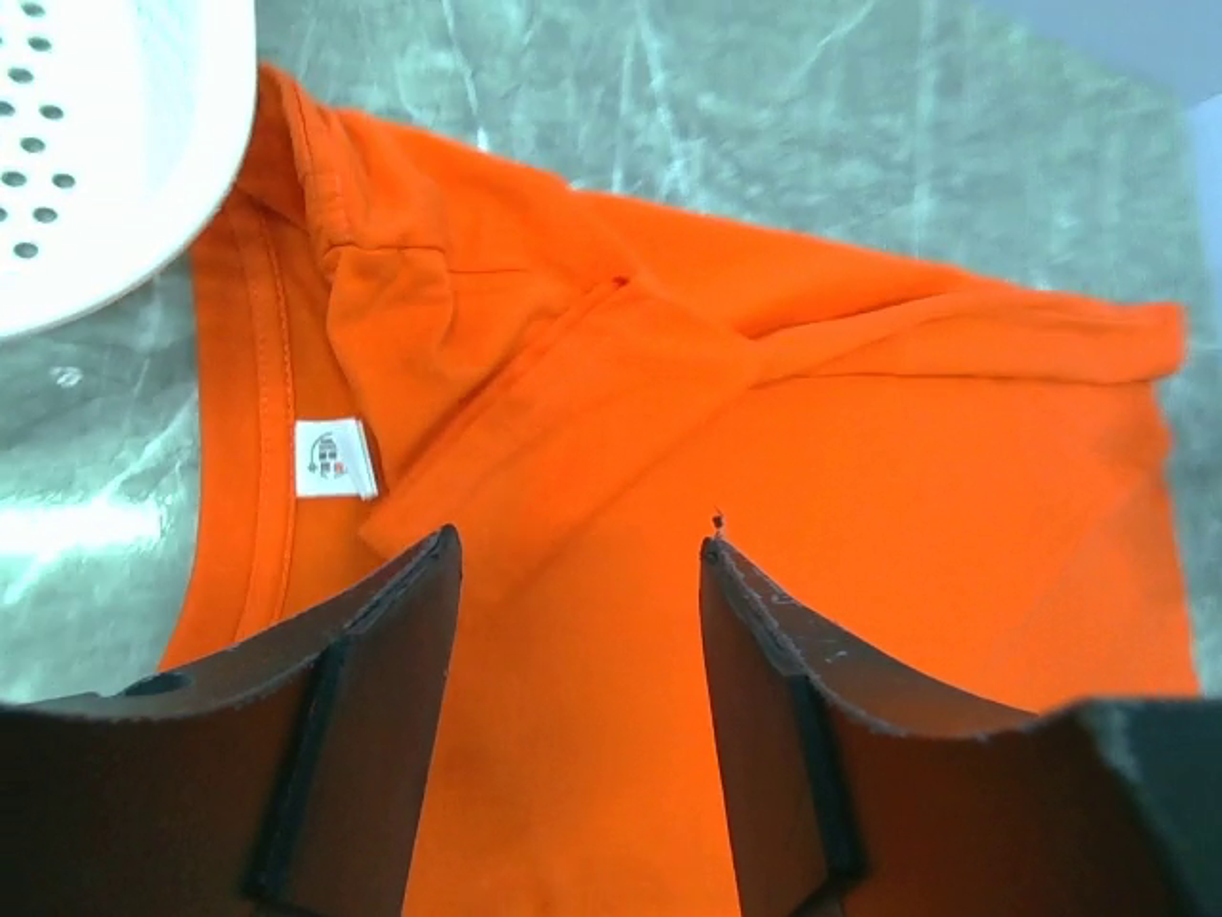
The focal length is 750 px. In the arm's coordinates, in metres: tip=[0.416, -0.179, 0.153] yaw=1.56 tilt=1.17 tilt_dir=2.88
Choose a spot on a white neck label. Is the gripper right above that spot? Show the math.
White neck label: at (327, 459)
Spot straight below the gripper: (403, 584)
Error right in the image ≈ -0.029 m
Error up in the image ≈ 0.040 m
Image right, in the arm's axes = (cos(yaw), sin(yaw)) = (cos(1.56), sin(1.56)) = (0.011, 1.000)
Image up, in the arm's axes = (-sin(yaw), cos(yaw)) = (-1.000, 0.011)
Move = error right * image right + error up * image up = -0.029 * (0.011, 1.000) + 0.040 * (-1.000, 0.011) = (-0.040, -0.029) m
Goal = tip + move = (0.416, -0.179) + (-0.040, -0.029) = (0.376, -0.208) m
Distance to move = sqrt((-0.040)^2 + (-0.029)^2) = 0.049 m
Lined up (within 0.02 m)? 0.049 >= 0.02, so no
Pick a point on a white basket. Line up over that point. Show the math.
White basket: at (96, 153)
Spot straight below the gripper: (403, 584)
Error right in the image ≈ -0.107 m
Error up in the image ≈ 0.126 m
Image right, in the arm's axes = (cos(yaw), sin(yaw)) = (cos(1.56), sin(1.56)) = (0.011, 1.000)
Image up, in the arm's axes = (-sin(yaw), cos(yaw)) = (-1.000, 0.011)
Move = error right * image right + error up * image up = -0.107 * (0.011, 1.000) + 0.126 * (-1.000, 0.011) = (-0.127, -0.106) m
Goal = tip + move = (0.416, -0.179) + (-0.127, -0.106) = (0.289, -0.285) m
Distance to move = sqrt((-0.127)^2 + (-0.106)^2) = 0.165 m
Already lined up (within 0.02 m)? 0.165 >= 0.02, so no
